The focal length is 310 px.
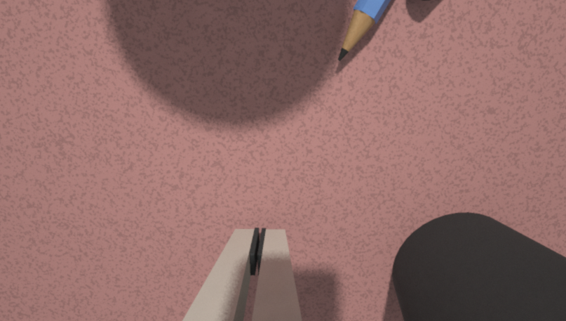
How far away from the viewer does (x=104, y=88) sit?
101 mm

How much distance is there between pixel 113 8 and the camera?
94mm

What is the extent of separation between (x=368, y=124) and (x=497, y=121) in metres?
0.044

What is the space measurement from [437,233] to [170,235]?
98 millimetres

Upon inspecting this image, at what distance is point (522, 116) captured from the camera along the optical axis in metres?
0.103

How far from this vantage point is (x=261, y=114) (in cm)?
10.3

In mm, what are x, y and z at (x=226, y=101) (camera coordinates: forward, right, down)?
(102, -19, -20)

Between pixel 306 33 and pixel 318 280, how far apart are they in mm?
93

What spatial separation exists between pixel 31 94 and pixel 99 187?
3.7cm

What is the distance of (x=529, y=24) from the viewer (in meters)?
0.094

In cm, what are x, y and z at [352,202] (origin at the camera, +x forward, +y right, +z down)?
(11.3, 2.6, 1.6)

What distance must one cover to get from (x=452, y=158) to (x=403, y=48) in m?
0.042

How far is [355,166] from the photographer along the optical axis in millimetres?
109

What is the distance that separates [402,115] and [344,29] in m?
0.034

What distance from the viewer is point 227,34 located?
0.096 meters

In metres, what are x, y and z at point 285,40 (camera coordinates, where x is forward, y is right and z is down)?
(0.096, 0.001, -0.038)

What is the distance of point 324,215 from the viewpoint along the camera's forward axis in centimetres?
11.5

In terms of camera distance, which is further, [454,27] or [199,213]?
[199,213]

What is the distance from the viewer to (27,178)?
0.365ft
